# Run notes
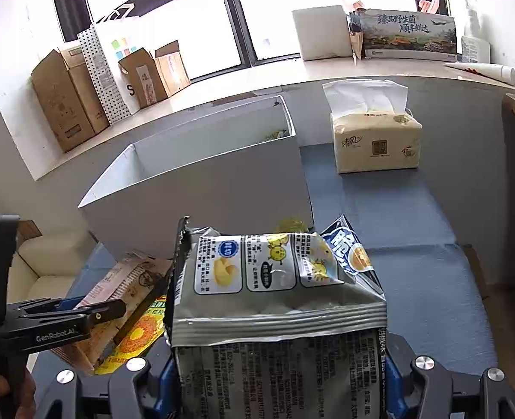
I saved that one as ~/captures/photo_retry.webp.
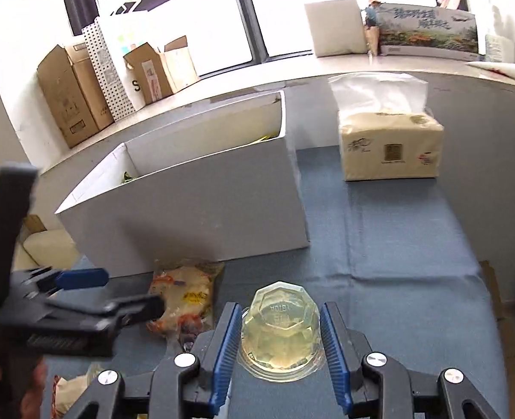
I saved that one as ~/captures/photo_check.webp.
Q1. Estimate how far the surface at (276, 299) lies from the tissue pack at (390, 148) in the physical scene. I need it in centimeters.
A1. 26.3

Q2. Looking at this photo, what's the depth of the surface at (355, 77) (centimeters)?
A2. 29.5

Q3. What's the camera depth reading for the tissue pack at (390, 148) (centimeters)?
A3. 28.8

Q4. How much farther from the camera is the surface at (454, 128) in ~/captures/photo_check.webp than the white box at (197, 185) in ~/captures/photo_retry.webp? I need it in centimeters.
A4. 7.4

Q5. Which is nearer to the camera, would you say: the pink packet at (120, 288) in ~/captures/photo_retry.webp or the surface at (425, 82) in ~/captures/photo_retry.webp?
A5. pink packet at (120, 288) in ~/captures/photo_retry.webp

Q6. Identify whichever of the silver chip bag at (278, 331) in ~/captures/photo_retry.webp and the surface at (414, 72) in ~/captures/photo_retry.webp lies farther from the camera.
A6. surface at (414, 72) in ~/captures/photo_retry.webp

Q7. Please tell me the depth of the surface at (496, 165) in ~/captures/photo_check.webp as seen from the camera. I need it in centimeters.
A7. 34.9

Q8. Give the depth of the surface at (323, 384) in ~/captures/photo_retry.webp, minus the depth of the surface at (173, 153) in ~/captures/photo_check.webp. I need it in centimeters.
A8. -35.2

